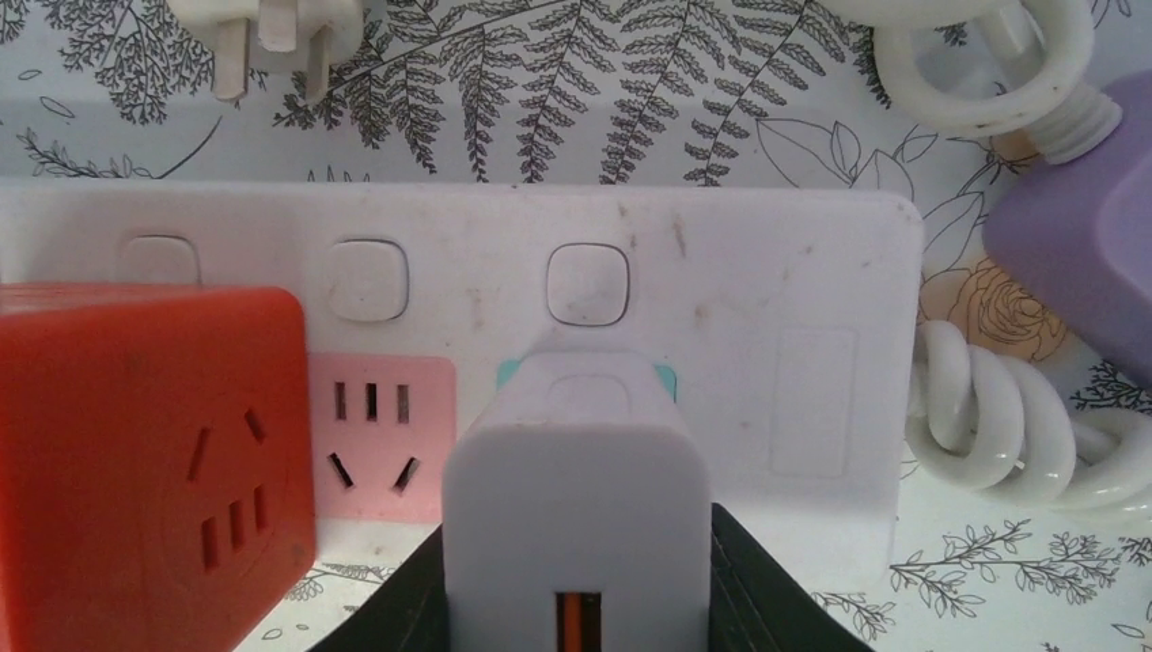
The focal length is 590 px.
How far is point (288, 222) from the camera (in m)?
0.11
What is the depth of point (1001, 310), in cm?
13.2
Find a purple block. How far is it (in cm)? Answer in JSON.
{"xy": [1087, 258], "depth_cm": 10.4}
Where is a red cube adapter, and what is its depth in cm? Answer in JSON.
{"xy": [150, 448], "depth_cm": 7.5}
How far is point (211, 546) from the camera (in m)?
0.09
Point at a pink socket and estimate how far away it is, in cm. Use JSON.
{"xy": [370, 435], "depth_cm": 11.4}
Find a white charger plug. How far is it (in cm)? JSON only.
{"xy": [578, 476], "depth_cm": 6.1}
